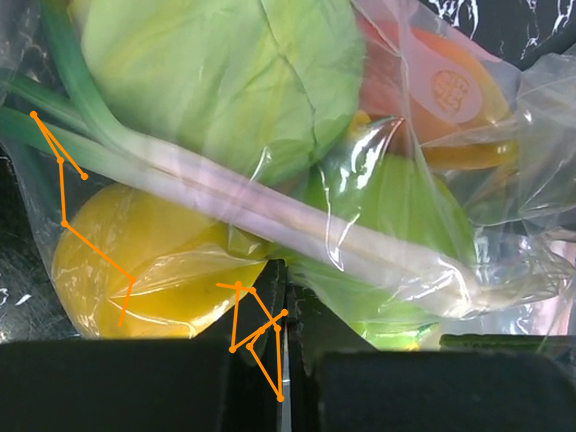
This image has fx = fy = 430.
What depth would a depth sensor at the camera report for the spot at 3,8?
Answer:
~0.148m
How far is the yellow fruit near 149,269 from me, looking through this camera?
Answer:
~0.129m
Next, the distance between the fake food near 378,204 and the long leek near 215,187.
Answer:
~0.049m
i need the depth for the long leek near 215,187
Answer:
~0.110m
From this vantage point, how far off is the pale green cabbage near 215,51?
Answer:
~0.120m
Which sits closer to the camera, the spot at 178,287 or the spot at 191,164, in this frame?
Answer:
the spot at 191,164
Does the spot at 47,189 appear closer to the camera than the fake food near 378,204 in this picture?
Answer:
no
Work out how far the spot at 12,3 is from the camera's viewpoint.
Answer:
~0.149m
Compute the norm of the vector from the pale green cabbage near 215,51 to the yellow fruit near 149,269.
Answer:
~0.067m
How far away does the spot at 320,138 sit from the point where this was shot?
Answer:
~0.127m
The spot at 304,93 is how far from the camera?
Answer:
~0.126m
